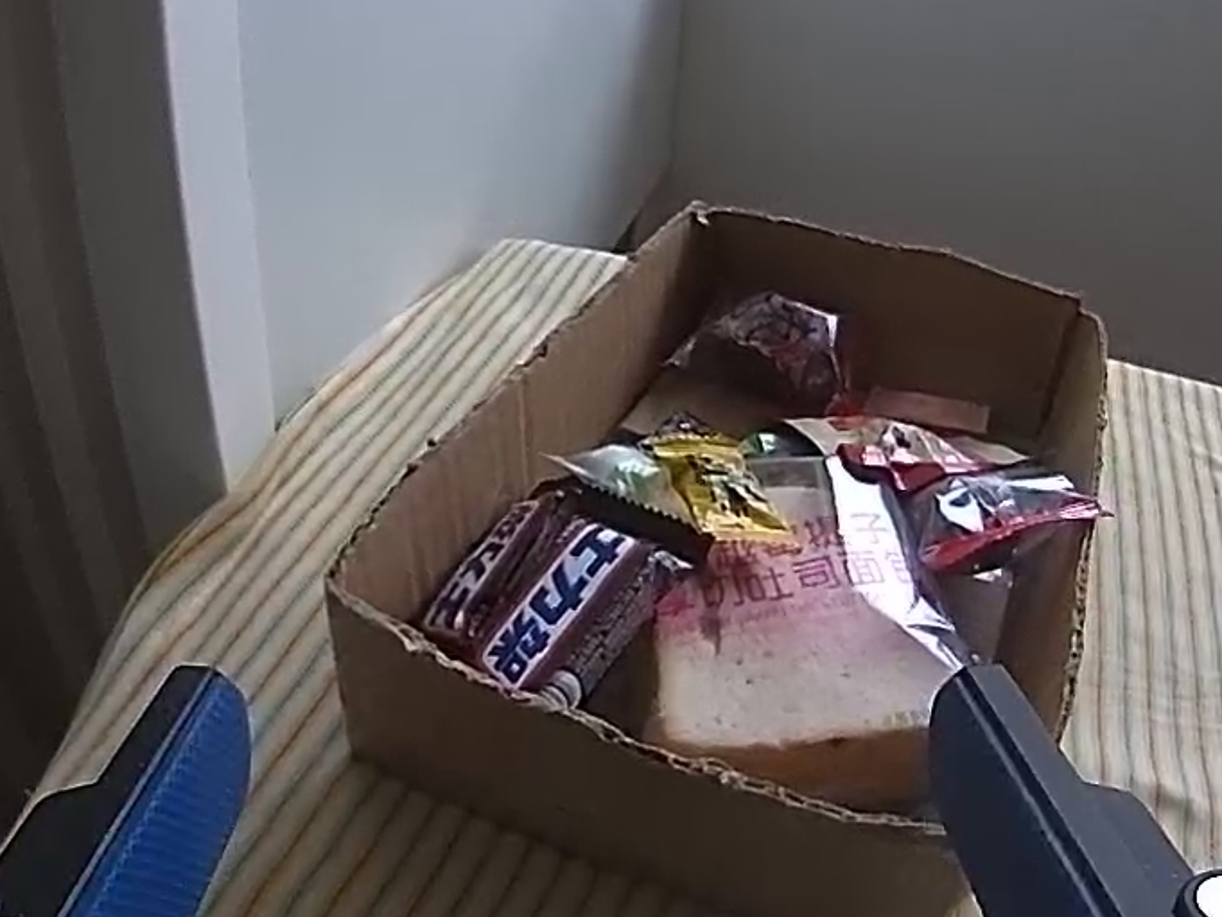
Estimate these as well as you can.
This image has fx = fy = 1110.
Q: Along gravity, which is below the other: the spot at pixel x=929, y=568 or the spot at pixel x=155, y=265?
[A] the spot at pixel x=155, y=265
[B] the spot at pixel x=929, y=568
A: [B] the spot at pixel x=929, y=568
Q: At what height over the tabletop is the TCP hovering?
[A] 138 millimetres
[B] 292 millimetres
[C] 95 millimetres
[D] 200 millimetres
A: [A] 138 millimetres
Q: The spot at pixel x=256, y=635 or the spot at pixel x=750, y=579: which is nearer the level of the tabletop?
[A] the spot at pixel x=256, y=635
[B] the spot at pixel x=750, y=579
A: [A] the spot at pixel x=256, y=635
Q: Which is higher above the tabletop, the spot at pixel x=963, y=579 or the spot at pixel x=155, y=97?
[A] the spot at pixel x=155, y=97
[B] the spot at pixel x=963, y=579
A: [A] the spot at pixel x=155, y=97
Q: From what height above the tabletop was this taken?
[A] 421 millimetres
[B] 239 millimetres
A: [B] 239 millimetres
